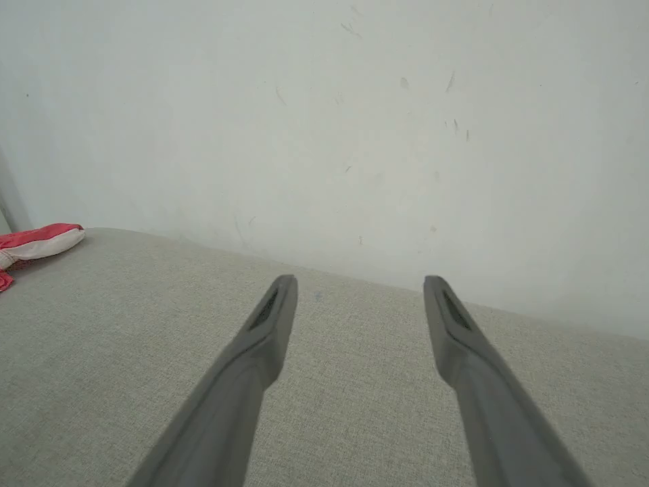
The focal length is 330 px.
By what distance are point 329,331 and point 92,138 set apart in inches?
29.62

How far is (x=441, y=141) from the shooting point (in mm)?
480

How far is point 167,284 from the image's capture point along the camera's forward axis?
455 millimetres

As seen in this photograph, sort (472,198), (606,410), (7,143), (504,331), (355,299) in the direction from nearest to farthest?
1. (606,410)
2. (504,331)
3. (355,299)
4. (472,198)
5. (7,143)

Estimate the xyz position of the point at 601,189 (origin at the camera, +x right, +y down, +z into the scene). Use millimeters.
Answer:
(371, -75, 406)

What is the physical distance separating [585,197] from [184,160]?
2.311 feet

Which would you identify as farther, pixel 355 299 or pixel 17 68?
pixel 17 68

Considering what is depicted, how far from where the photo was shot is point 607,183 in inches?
15.80

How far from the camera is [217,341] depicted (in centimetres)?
34.2

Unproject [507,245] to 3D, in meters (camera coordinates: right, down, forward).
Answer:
(0.285, 0.002, 0.489)

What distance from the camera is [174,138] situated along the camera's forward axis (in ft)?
2.288

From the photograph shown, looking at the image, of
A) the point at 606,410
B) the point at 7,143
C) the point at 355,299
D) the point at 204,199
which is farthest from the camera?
the point at 7,143

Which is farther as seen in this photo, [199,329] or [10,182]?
[10,182]

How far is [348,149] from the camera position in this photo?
0.547 metres

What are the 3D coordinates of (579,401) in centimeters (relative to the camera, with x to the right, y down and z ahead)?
(22.5, 13.9, 25.5)

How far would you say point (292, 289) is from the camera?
0.360 feet

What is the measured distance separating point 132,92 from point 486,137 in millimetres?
656

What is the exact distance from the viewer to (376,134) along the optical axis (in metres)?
0.519

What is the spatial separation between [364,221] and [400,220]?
0.217 ft

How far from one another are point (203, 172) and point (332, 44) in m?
0.352

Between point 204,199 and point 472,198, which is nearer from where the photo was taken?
point 472,198

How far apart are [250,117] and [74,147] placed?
0.508 metres

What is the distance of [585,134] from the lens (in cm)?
39.5
